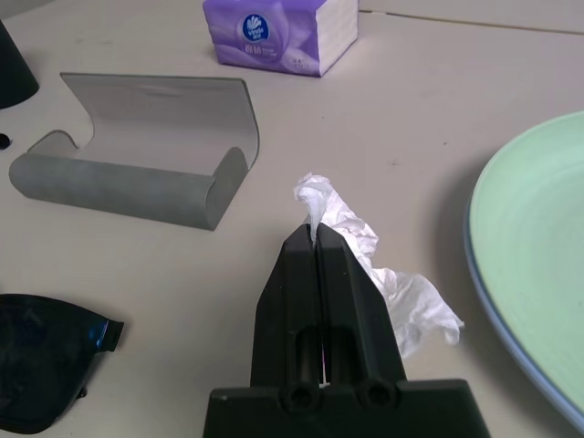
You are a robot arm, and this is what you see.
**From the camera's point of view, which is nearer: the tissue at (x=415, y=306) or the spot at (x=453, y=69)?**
The tissue at (x=415, y=306)

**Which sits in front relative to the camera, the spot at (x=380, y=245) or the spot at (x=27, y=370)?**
The spot at (x=27, y=370)

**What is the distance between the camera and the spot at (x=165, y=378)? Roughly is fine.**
About 0.16 meters

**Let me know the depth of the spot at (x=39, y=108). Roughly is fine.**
About 0.35 meters

